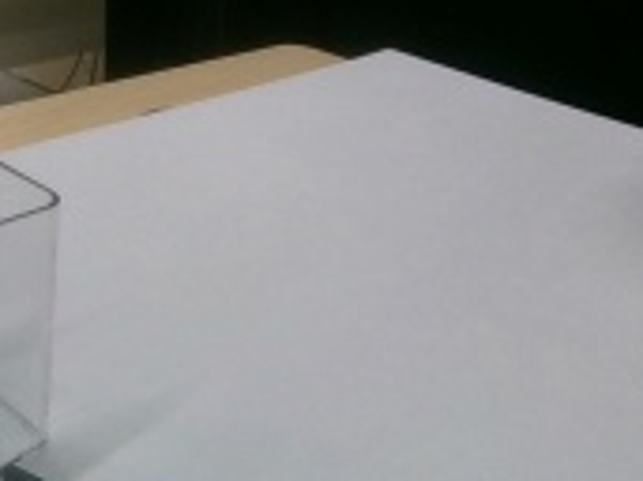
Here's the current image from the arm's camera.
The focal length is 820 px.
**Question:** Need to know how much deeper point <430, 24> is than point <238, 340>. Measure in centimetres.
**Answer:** My estimate is 108.2 cm.

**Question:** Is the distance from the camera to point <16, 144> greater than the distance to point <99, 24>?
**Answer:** No

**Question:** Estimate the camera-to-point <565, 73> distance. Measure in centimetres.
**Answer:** Roughly 130.2 cm.

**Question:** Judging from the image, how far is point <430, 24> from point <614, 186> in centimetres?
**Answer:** approx 92.9 cm

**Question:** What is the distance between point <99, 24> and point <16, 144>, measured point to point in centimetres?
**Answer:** Roughly 158.2 cm.

